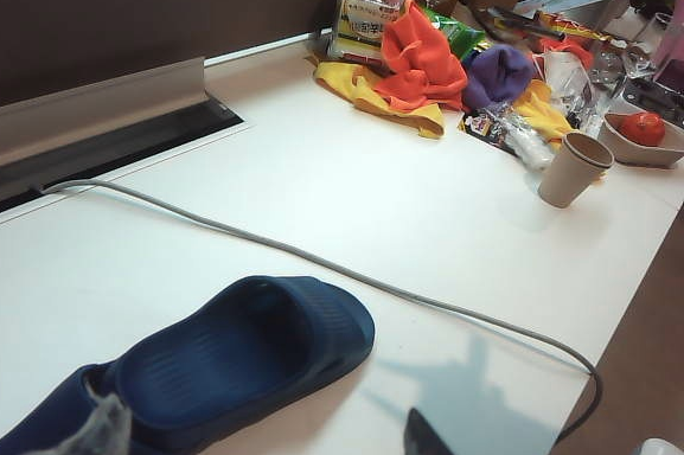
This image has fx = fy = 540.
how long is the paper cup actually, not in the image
Roughly 12 centimeters.

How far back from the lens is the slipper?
Maybe 47 centimeters.

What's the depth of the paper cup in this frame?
Somewhere near 80 centimeters.

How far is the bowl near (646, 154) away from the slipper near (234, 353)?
approx 88 centimeters

